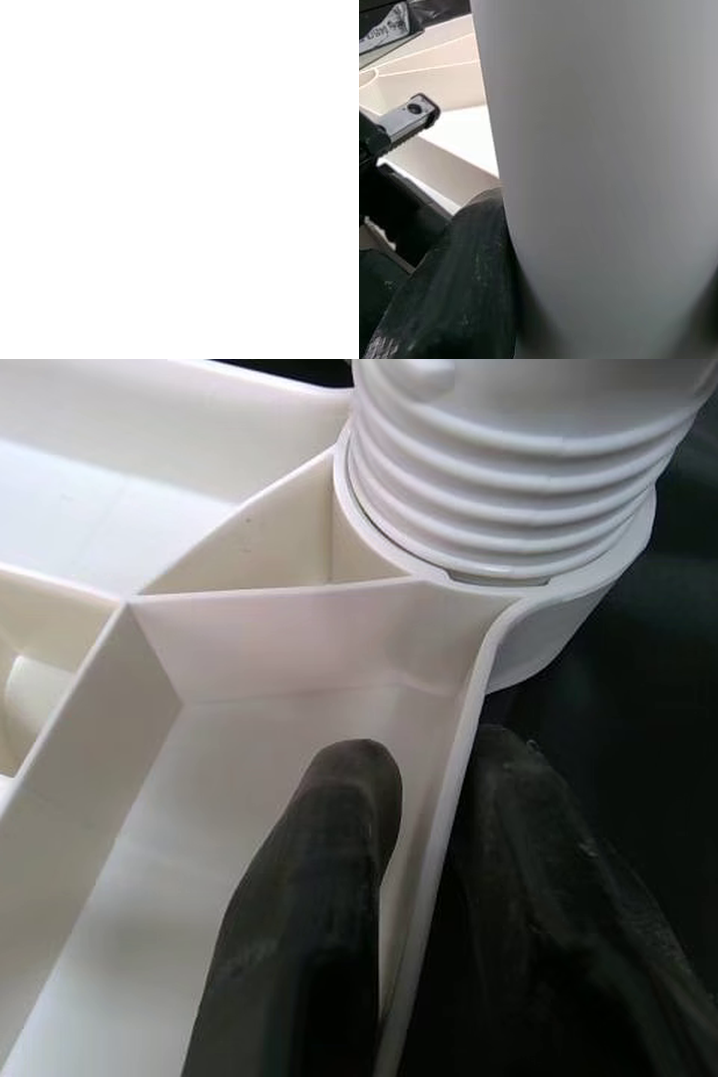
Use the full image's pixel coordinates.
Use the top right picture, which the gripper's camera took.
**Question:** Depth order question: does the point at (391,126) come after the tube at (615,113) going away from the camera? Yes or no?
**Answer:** yes

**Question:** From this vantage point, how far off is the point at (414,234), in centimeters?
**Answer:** 15.2 centimeters

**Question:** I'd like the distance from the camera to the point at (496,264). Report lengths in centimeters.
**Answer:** 6.5 centimeters

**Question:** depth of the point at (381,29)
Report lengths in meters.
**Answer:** 0.108 meters

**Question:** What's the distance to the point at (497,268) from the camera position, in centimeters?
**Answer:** 6.5 centimeters

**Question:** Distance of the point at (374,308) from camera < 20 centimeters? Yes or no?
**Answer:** yes

